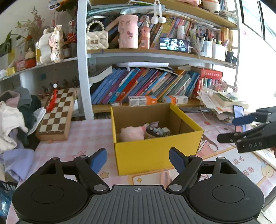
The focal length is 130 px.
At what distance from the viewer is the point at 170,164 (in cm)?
34.4

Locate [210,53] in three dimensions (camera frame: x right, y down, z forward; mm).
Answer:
(395, -355, 556)

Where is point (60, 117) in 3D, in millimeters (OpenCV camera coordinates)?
(-316, -7, 457)

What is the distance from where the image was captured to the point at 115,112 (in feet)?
1.499

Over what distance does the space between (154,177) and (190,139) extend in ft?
0.454

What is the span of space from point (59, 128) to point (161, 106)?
40.0 cm

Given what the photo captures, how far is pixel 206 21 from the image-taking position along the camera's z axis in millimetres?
514

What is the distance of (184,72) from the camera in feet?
2.254

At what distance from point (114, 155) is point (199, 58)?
612 mm

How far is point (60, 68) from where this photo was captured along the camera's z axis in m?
0.702

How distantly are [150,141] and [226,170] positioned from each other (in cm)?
21.2

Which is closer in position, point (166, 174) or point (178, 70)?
point (166, 174)

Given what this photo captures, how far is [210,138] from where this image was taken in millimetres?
471

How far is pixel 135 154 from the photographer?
0.952 feet

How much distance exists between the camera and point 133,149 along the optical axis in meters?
0.283

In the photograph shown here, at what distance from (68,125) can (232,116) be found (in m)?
0.778

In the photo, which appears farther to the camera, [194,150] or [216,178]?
[194,150]

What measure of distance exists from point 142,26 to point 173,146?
1.725ft

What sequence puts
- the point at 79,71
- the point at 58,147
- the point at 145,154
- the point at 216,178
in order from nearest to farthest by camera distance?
the point at 216,178, the point at 145,154, the point at 58,147, the point at 79,71

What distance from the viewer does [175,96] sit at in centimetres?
68.3

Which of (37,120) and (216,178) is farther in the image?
(37,120)

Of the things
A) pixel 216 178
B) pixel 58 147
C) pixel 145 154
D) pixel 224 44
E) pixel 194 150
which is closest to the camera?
pixel 216 178

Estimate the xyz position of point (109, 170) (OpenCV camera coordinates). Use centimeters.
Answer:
(-8.0, 14.7, 33.6)
